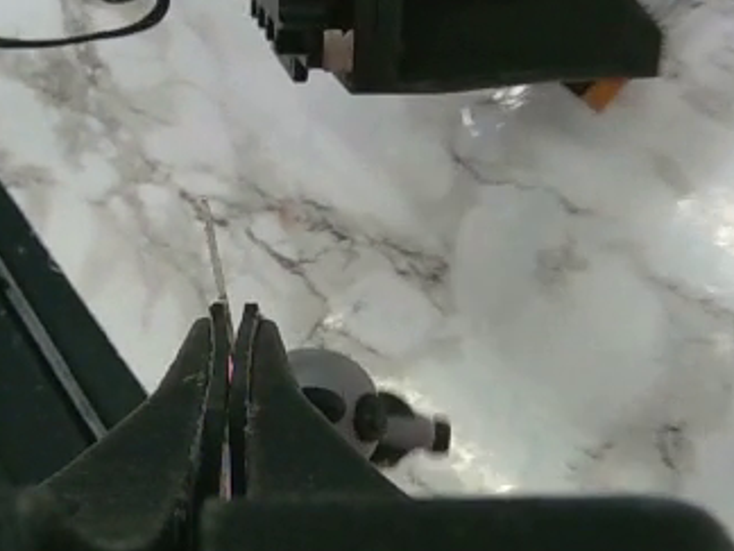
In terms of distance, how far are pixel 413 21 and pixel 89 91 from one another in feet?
0.81

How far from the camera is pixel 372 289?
310mm

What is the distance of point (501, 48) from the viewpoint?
0.22 meters

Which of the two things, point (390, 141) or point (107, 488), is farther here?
point (390, 141)

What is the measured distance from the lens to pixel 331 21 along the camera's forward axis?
0.19 meters

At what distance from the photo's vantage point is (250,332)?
0.14 metres

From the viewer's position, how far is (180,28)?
383 millimetres

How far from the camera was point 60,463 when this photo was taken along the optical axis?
1.202 feet

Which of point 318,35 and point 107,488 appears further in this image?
point 318,35

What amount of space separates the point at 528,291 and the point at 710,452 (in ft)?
0.22

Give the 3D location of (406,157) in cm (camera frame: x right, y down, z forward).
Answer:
(1.3, -4.2, 31.4)

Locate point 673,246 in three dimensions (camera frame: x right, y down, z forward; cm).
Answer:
(8.7, -0.9, 26.5)

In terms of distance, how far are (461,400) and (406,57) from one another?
12.2 cm

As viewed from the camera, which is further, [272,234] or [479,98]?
[272,234]

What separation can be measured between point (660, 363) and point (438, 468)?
74 mm

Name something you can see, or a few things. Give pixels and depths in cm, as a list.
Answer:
- thin key (214, 252): 34.8 cm

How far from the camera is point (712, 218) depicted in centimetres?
26.1

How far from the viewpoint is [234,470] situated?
0.296 feet
